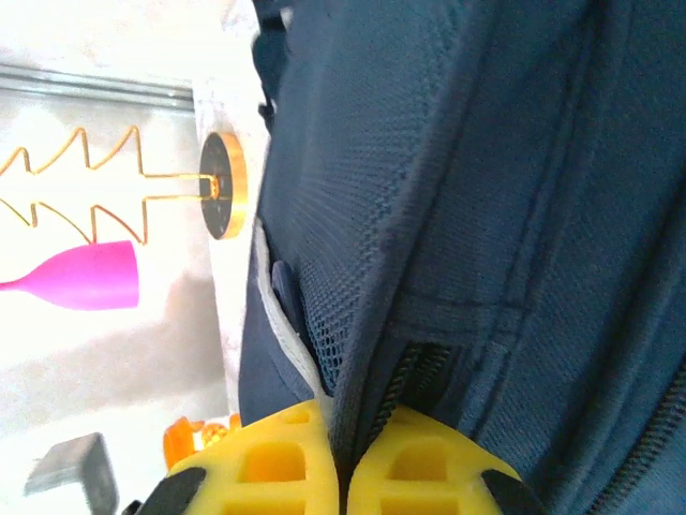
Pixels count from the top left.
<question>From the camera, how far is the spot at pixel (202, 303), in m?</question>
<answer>0.779</answer>
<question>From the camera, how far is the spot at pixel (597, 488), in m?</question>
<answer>0.096</answer>
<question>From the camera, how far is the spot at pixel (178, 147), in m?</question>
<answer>0.785</answer>
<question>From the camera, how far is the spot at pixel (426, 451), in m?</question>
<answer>0.070</answer>
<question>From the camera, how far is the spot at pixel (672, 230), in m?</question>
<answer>0.084</answer>
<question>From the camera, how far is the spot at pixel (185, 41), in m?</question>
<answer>0.621</answer>
